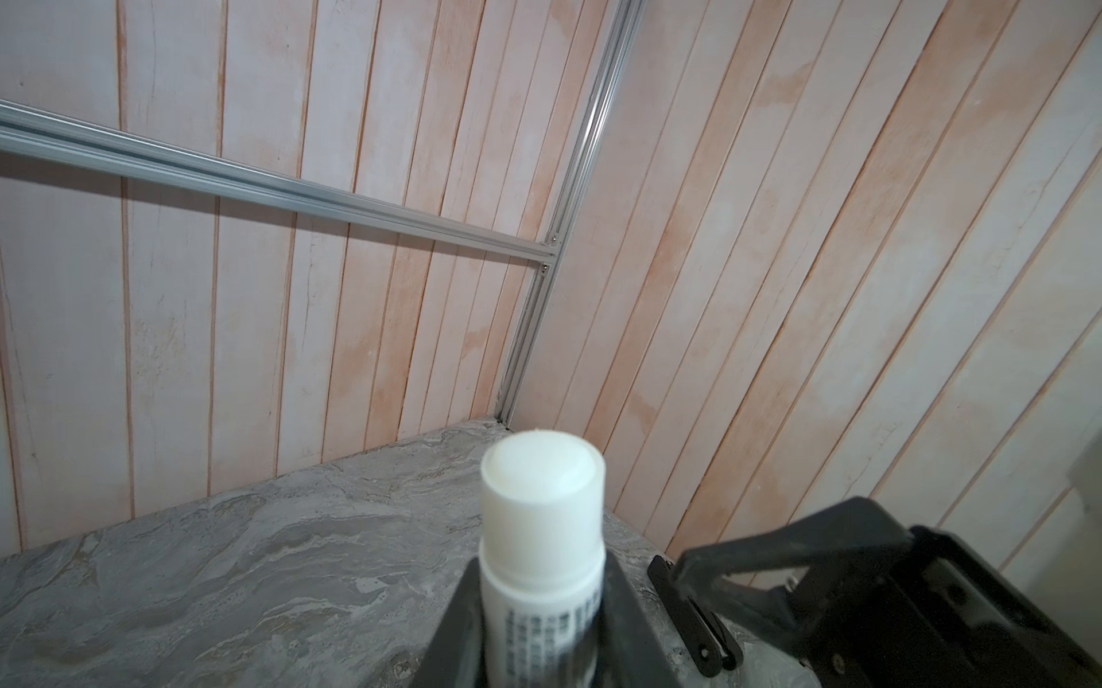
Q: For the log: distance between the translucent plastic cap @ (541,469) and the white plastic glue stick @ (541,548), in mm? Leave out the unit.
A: 12
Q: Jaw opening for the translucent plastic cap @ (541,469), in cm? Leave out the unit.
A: 2.2
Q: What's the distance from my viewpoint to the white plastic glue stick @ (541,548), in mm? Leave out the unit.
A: 68
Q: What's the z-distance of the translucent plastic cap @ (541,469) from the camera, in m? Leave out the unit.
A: 0.071
